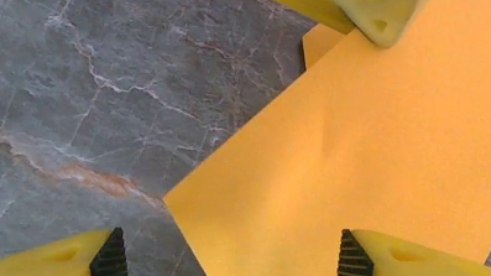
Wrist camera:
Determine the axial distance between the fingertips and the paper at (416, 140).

Something like 3.7 cm.

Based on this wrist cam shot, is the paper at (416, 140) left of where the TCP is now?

No

